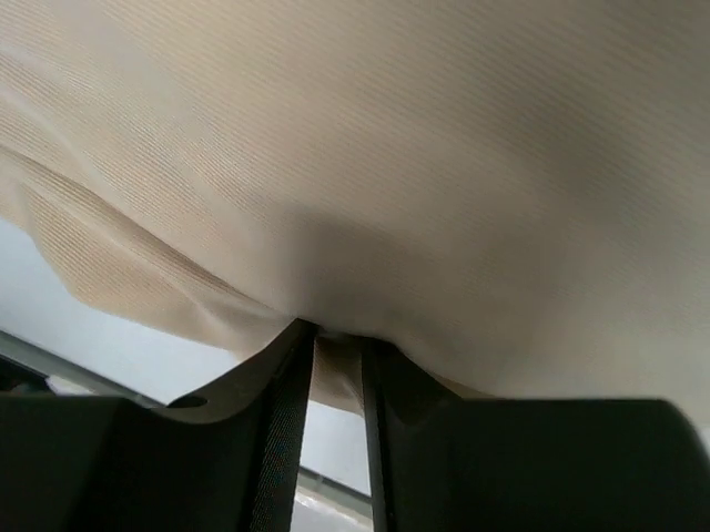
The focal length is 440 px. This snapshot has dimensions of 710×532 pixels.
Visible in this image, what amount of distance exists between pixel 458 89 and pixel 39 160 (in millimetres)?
134

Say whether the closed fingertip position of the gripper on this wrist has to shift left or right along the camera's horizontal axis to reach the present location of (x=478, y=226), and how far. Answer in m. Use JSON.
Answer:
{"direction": "right", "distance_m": 0.036}

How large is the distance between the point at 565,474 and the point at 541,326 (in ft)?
0.323

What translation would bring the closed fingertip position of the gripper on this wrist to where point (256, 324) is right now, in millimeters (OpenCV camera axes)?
(-28, 2, 4)

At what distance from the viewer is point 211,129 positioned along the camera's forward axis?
108mm

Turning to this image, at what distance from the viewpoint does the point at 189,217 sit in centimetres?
13.1

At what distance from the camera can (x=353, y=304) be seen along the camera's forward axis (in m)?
0.132

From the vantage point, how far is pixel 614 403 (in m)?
0.033

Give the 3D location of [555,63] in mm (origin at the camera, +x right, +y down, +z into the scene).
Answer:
(38, -39, 81)

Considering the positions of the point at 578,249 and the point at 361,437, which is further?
the point at 361,437

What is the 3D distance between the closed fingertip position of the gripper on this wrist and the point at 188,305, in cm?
5.9

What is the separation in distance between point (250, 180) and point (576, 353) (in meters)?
0.103

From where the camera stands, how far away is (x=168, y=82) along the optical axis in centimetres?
10.4

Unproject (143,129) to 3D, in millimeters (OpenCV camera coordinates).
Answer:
(-58, -39, 118)

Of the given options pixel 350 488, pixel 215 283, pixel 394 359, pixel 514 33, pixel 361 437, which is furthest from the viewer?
pixel 350 488

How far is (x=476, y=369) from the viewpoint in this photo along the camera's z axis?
136mm

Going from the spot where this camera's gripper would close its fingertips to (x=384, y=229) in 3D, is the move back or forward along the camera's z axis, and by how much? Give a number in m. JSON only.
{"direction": "back", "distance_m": 0.037}

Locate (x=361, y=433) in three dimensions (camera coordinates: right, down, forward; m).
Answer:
(0.003, 0.080, 0.216)

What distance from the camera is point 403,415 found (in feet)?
0.220

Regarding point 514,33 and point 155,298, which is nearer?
point 514,33

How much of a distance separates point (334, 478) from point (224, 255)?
0.188 m

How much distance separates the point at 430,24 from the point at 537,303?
0.073 metres

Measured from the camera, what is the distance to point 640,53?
77 millimetres

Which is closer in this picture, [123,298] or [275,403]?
[275,403]

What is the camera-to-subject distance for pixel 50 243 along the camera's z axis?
156 mm

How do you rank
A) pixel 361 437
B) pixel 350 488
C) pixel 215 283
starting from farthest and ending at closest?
pixel 350 488 → pixel 361 437 → pixel 215 283

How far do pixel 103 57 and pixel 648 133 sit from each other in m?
0.125
